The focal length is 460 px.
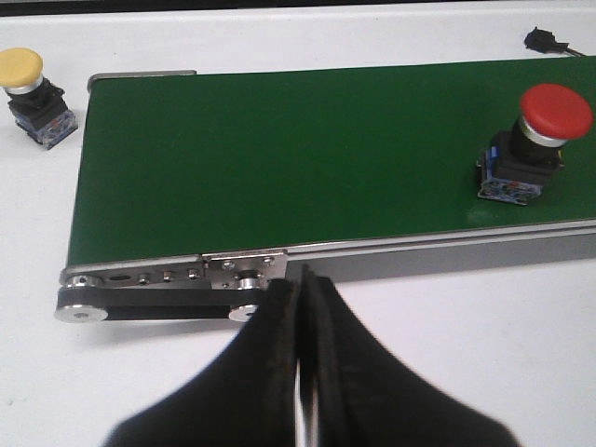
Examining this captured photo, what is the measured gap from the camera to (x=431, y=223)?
0.29 metres

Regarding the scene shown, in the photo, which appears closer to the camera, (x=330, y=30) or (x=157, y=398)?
(x=157, y=398)

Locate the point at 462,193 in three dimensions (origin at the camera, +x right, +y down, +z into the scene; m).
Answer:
(0.109, -0.006, 0.306)

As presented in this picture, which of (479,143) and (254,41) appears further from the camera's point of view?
(254,41)

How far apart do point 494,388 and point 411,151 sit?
0.17m

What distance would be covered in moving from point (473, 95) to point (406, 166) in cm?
9.2

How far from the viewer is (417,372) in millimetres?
309

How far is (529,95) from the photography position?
253 mm

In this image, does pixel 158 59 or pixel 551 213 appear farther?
pixel 158 59

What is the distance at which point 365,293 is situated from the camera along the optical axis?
33.9 centimetres

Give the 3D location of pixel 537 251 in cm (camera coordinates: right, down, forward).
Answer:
(18.3, 3.8, 35.3)

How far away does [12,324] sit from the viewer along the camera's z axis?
31.2 centimetres

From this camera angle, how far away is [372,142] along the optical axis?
1.065 feet

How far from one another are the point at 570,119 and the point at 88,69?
0.40m

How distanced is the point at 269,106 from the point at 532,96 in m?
0.17

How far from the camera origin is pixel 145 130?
0.32 meters

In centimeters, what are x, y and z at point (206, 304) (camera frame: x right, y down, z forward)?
(-5.6, 6.2, 27.7)

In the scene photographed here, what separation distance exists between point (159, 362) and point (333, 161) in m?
0.18

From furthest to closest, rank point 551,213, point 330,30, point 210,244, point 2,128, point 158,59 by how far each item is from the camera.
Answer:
point 330,30, point 158,59, point 2,128, point 551,213, point 210,244

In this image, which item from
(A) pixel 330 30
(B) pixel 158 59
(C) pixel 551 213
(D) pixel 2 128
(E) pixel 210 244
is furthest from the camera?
(A) pixel 330 30

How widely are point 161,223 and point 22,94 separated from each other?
0.535 feet

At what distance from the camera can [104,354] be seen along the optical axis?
0.31m

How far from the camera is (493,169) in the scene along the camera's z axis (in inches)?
11.24
